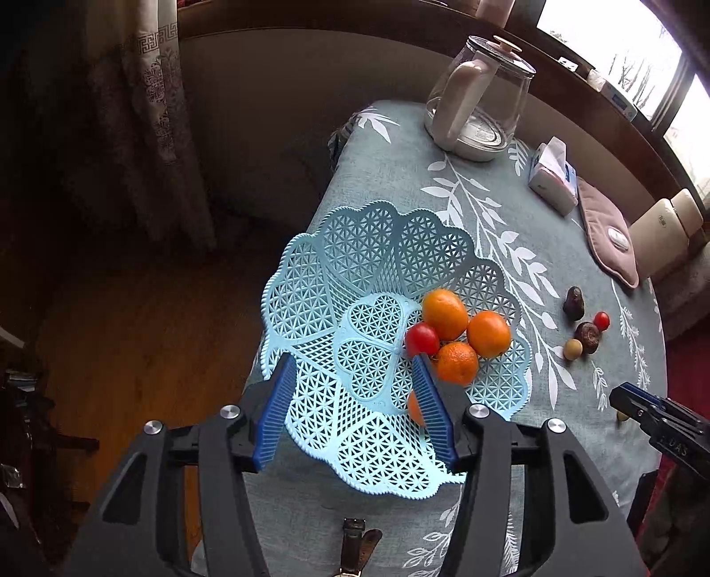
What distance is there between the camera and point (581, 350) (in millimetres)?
234

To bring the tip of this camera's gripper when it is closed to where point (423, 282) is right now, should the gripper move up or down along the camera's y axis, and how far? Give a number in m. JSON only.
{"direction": "up", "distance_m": 0.043}

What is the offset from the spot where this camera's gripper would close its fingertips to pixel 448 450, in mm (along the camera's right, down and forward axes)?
(29, 12, -63)

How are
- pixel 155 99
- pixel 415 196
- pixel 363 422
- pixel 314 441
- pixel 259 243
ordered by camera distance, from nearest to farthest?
pixel 314 441 → pixel 363 422 → pixel 415 196 → pixel 155 99 → pixel 259 243

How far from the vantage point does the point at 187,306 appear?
35.61 inches

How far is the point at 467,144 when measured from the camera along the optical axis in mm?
343

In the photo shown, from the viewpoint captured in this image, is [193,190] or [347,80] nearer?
[347,80]

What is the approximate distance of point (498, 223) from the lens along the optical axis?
309mm

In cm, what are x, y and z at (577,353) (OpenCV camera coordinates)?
(26.5, 7.3, 23.4)

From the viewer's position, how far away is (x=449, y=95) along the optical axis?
25.3 centimetres

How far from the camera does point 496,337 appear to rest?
19.5 cm

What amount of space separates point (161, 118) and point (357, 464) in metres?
0.82

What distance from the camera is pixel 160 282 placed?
926 millimetres

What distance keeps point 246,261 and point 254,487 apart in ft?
3.12

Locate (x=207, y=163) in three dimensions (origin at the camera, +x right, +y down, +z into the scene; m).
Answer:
(-0.516, -0.456, 0.798)

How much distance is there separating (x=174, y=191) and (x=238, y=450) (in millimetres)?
903

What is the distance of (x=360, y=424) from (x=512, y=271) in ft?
0.80

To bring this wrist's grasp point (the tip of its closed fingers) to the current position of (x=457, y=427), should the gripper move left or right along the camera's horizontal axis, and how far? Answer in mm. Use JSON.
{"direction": "right", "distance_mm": 33}

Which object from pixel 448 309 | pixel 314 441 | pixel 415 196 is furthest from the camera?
pixel 415 196

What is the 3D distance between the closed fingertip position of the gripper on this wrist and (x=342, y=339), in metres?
0.08

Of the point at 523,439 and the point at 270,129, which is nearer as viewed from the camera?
the point at 523,439

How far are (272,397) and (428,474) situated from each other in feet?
0.43

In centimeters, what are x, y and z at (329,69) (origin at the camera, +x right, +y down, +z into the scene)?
(-5.1, -50.4, 47.0)

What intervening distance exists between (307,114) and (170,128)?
0.39 meters

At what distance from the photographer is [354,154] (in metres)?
0.32

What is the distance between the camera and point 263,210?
0.99 m
